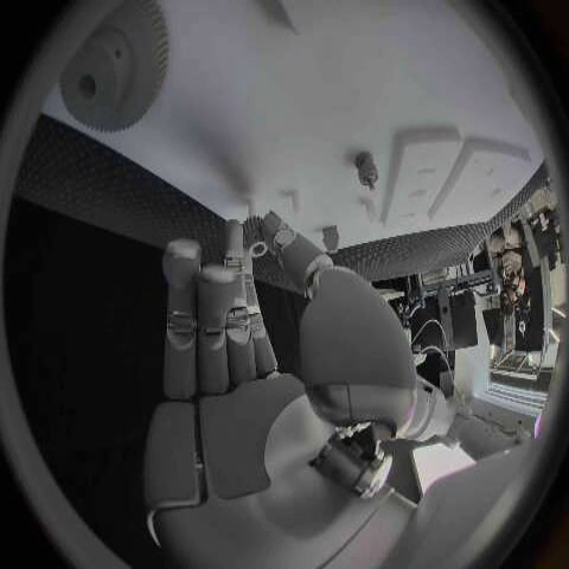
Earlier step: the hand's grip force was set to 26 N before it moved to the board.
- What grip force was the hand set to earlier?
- The grip force was set to 26 N.
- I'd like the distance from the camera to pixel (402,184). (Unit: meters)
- 0.104 m
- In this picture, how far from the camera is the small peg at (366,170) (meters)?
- 0.088 m
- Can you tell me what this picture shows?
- A fisheye view shows a grey robotic hand reaching toward a pale surface that holds a toothed gear and several small parts, with a cluttered room in the background.
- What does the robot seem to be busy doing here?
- It seems to be handling a small part at a pale board, perhaps to assemble it.
